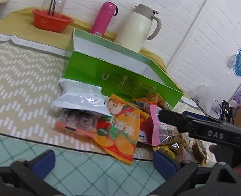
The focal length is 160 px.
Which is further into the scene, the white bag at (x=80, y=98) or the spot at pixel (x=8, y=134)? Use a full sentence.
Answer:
Checking the white bag at (x=80, y=98) against the spot at pixel (x=8, y=134), the farther from the camera turns out to be the white bag at (x=80, y=98).
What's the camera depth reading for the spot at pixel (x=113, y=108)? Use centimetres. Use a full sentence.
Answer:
The distance from the camera to the spot at pixel (x=113, y=108) is 24.9 cm.
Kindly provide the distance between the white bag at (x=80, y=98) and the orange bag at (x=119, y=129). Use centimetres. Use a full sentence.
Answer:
The real-world distance between the white bag at (x=80, y=98) and the orange bag at (x=119, y=129) is approximately 7.1 cm.
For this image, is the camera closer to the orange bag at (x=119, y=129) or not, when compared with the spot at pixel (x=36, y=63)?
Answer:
yep
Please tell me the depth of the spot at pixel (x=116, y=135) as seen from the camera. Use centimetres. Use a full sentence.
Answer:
The spot at pixel (x=116, y=135) has a depth from the camera of 22.5 cm.
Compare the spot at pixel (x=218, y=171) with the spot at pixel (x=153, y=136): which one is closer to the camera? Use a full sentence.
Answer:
Between the spot at pixel (x=218, y=171) and the spot at pixel (x=153, y=136), the one more in the foreground is the spot at pixel (x=218, y=171).
